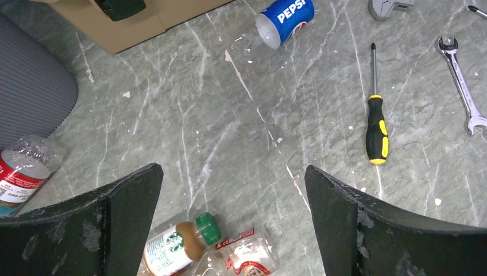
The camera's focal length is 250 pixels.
Which way, left or right in the camera's view, would the bottle at (174, 248) move if kicked on the side turned away from the spanner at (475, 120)?
=> right
If a vertical line swept across the image from right to left, which would it hit last: the bottle at (174, 248) or the spanner?
=> the bottle
Trimming the image upward from its lower edge, which of the spanner or the bottle at (174, 248) is the first to be trimmed off?
=> the bottle
